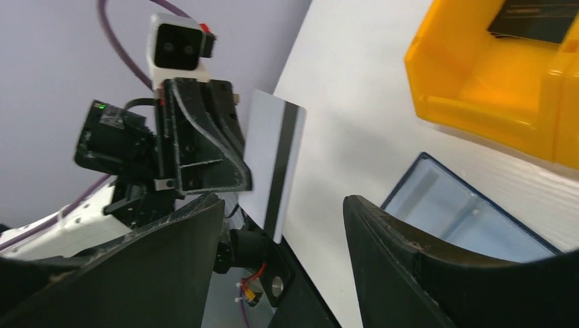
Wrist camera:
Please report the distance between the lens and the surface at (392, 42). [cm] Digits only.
38.4
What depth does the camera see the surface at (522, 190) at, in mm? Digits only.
224
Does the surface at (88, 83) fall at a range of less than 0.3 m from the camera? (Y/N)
N
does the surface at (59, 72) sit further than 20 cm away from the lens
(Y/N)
Y
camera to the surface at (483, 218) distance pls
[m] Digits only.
0.242
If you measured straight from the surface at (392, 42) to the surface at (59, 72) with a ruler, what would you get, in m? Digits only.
0.590
